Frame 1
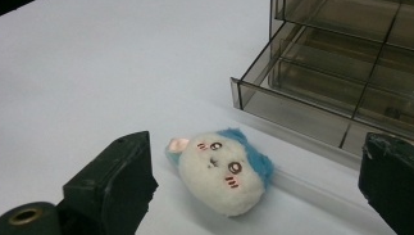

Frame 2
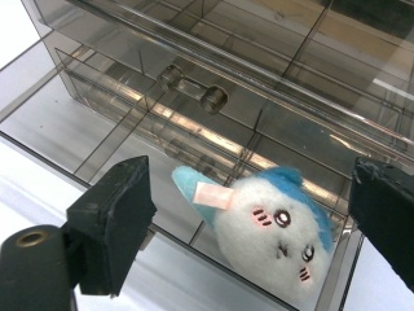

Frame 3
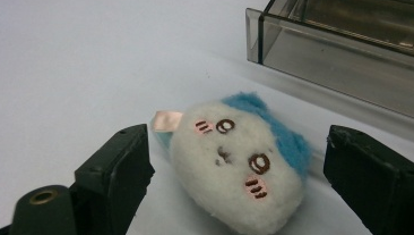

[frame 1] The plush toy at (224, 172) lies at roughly 17.0cm from the camera.
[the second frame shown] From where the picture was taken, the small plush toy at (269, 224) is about 12.3cm away.
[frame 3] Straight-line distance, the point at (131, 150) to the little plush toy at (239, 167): 4.0cm.
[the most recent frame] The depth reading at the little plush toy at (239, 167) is 9.3cm.
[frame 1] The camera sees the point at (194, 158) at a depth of 18.2cm.
